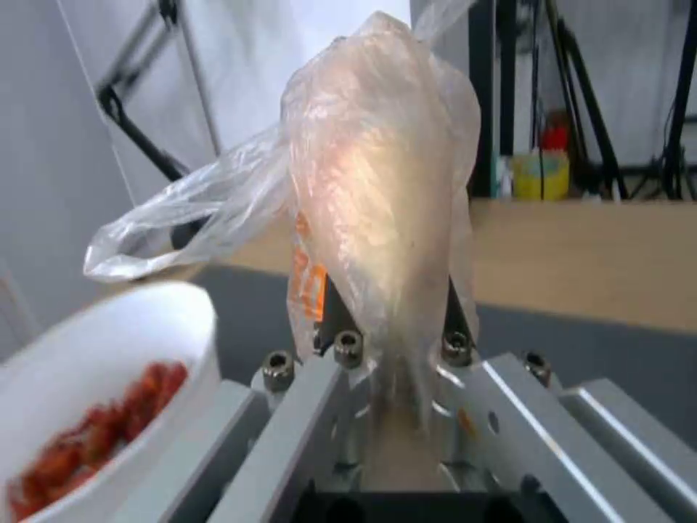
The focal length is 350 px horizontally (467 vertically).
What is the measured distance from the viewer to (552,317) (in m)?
0.388

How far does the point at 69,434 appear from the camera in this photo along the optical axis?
1.159 ft

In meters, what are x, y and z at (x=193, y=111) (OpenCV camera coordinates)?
(-0.375, -0.270, 0.837)

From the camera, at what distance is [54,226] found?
90.1 centimetres

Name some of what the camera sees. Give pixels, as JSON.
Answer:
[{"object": "clear bag", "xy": [377, 181]}]

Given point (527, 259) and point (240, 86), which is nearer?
point (527, 259)

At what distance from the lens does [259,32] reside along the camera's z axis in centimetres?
71.3

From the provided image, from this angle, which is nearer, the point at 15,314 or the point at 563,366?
the point at 563,366

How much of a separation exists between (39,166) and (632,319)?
1.202 metres

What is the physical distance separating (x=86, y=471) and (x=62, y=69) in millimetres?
920

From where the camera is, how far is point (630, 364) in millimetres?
326

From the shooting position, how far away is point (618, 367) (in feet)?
1.069

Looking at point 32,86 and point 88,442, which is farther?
point 32,86

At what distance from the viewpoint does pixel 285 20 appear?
67.7 cm

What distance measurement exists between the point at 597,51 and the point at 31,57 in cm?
267.9

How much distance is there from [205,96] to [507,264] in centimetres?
74.4

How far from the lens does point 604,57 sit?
212.9 centimetres

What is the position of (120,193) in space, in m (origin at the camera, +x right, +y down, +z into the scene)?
(-0.690, -0.155, 1.049)
